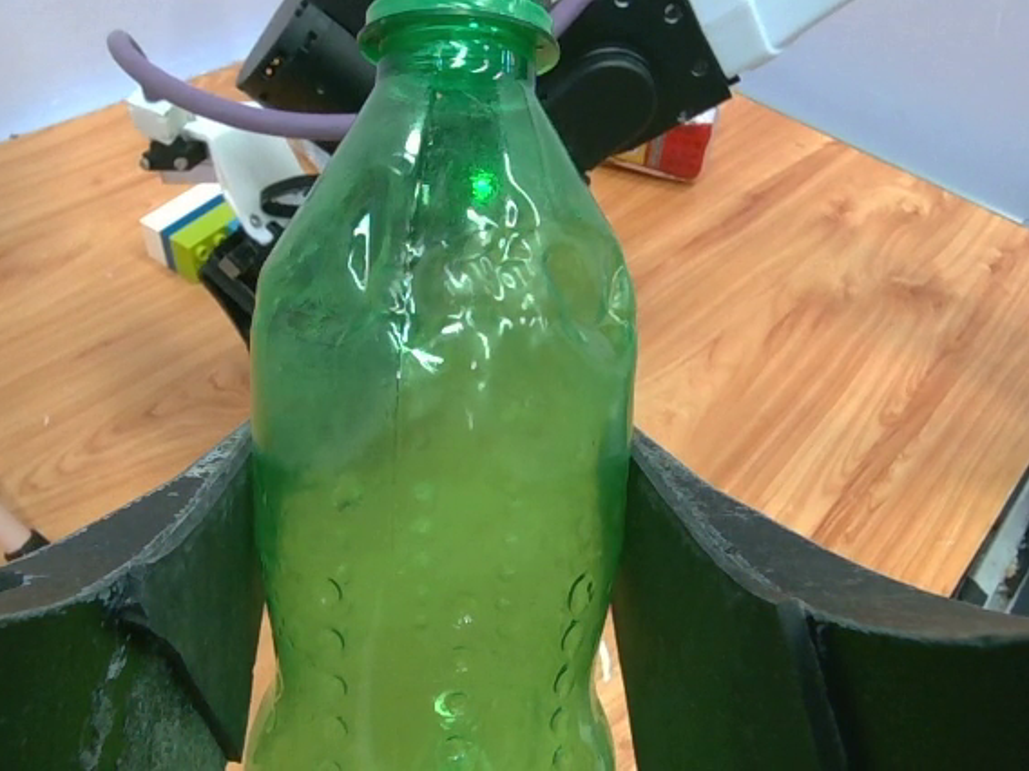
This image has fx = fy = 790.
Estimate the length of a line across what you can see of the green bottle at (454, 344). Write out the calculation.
Physical size ≈ 5.4 cm
Opposite edges: (252, 342), (634, 347)
Size in pixels = √((634 - 252)² + (347 - 342)²) = 382 px
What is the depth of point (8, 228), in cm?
55.7
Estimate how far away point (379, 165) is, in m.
0.106
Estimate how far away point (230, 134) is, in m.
0.345
